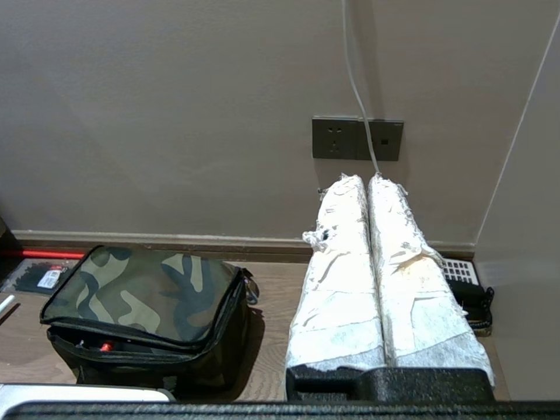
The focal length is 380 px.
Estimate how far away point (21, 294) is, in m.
0.912
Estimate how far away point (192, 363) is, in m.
0.631
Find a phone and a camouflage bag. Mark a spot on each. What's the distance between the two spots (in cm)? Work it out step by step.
Phone: pixel (469, 289), depth ≈ 85.4 cm
Camouflage bag: pixel (144, 289), depth ≈ 70.4 cm
Offset across the image ≈ 66.1 cm
Depth offset = 85.4 − 70.4 = 15.0 cm
Straight-line distance = √(offset across the image² + depth offset²) = √(66.1² + 15.0²) = 67.8 cm
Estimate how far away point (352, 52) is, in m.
0.657
